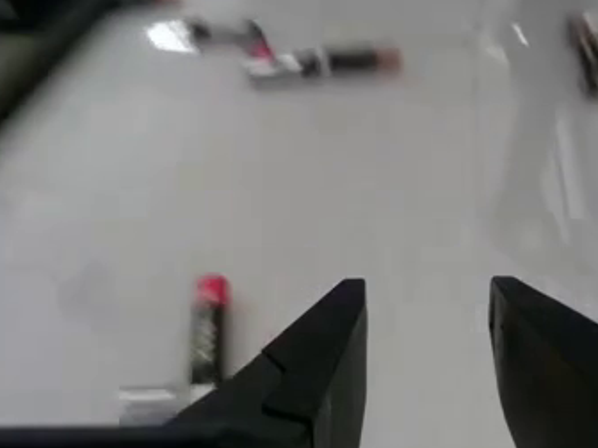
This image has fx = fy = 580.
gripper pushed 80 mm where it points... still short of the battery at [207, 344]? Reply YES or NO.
YES.
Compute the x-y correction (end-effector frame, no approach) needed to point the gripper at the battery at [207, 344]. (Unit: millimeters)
left: 80 and down: 77
